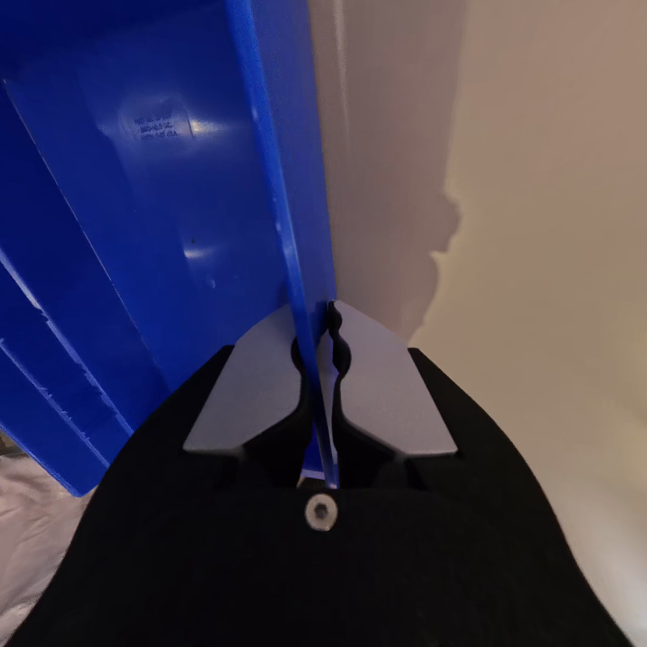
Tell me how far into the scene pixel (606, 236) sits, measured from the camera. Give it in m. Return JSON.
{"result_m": 0.134}
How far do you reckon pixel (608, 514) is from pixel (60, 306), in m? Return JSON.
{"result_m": 0.462}
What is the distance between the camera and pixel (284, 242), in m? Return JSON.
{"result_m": 0.074}
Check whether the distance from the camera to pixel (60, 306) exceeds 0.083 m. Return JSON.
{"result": true}
